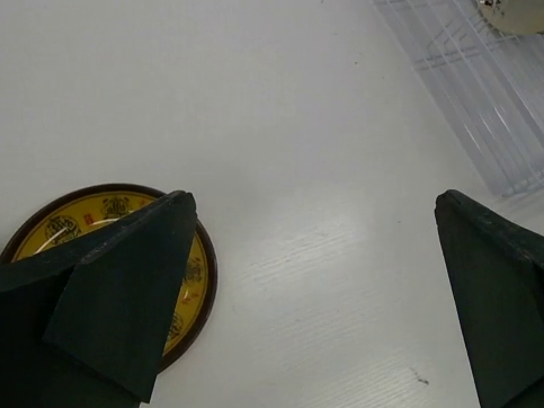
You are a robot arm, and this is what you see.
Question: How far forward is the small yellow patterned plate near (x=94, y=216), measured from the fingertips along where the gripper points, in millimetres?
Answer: Approx. 92mm.

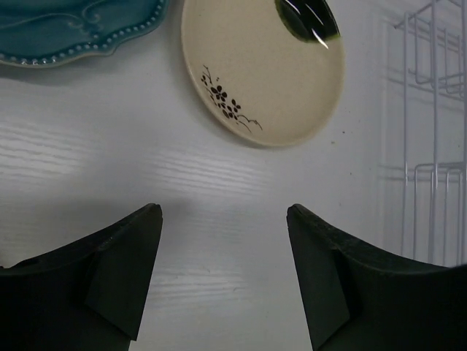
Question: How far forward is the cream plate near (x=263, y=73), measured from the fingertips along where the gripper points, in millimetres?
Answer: Approx. 134mm.

